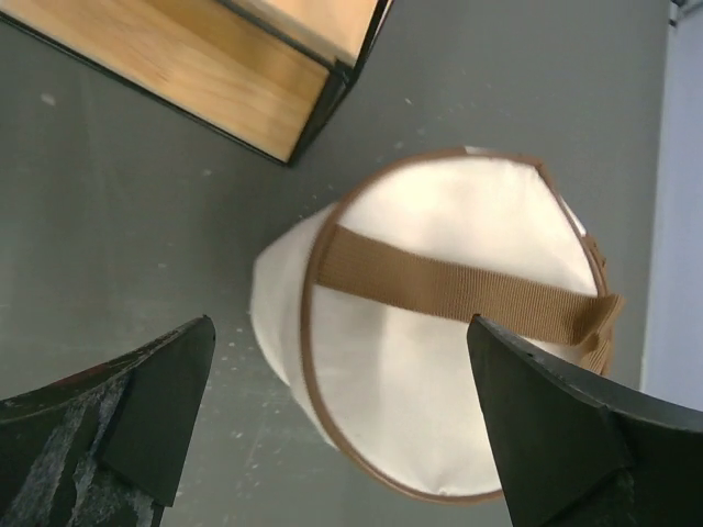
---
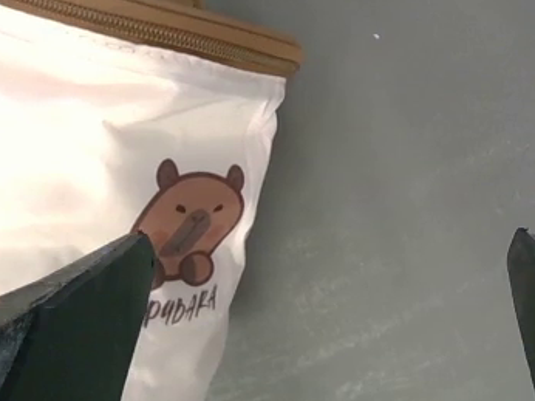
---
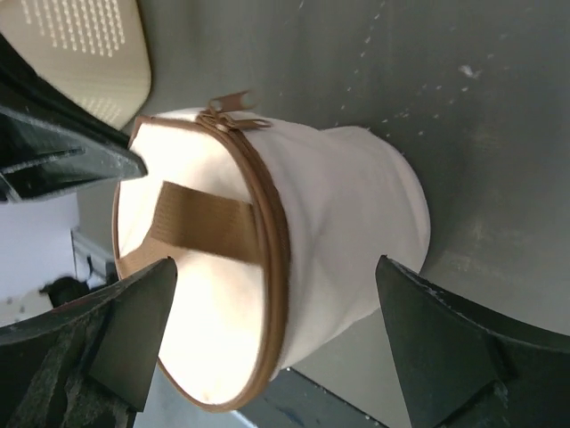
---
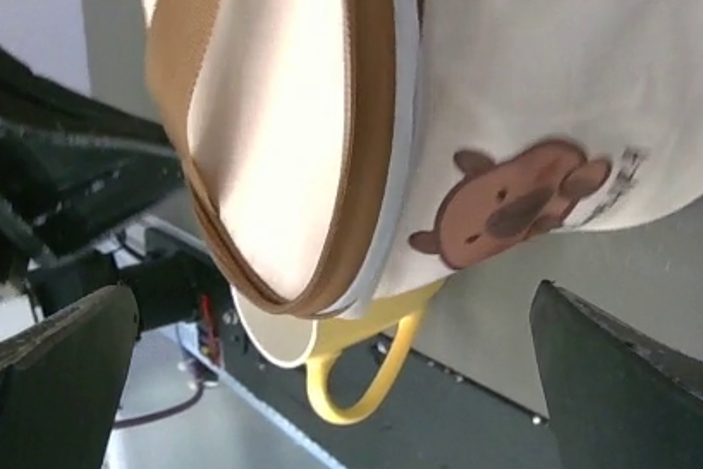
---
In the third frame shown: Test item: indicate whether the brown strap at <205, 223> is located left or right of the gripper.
My answer: left.
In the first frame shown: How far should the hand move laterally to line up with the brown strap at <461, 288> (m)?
That's 0.05 m to the right.
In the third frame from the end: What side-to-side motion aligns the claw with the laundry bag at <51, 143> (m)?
Probably 0.10 m to the left.
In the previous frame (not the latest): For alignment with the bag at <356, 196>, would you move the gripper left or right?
For the bag at <356, 196>, it's right.
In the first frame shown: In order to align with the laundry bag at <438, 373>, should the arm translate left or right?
Hmm, right.
